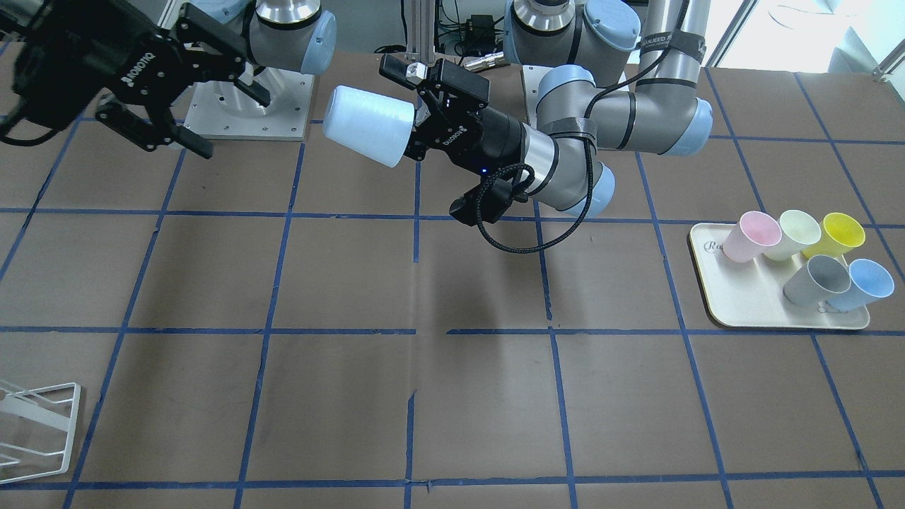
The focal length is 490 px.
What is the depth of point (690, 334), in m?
0.871
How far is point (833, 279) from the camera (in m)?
0.880
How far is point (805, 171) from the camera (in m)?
1.076
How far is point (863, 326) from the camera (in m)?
0.890
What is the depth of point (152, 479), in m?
0.718
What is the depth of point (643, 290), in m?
0.911
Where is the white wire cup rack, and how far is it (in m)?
(54, 408), 0.756 m
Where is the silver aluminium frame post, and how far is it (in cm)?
(421, 25), 110.9 cm
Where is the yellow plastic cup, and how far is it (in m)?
(840, 232), 0.932 m
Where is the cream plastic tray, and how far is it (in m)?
(749, 293), 0.914 m
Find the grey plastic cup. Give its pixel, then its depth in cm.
(815, 282), 85.8 cm
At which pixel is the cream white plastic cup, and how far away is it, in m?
(799, 230), 0.931 m
